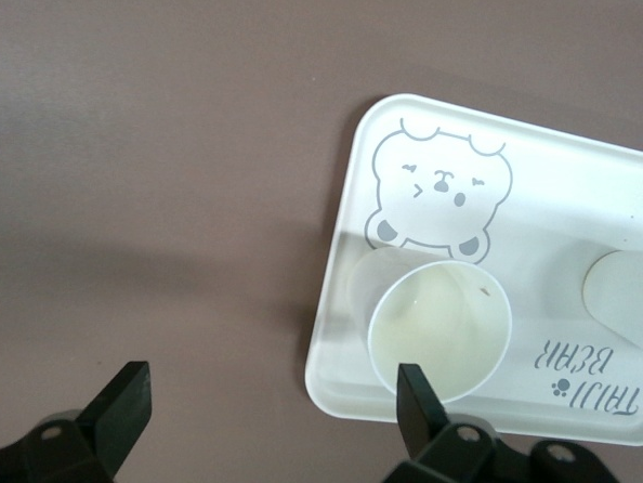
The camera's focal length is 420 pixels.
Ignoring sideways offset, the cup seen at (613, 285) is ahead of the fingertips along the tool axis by 13.5 cm.
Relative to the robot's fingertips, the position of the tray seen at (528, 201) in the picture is higher.
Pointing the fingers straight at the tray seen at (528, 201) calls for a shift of 17.3 cm right and 6.9 cm up.
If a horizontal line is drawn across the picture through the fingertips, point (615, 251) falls above it.
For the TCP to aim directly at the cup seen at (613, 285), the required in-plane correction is 23.4 cm right and 0.9 cm up.
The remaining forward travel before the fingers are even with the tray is 13.9 cm.
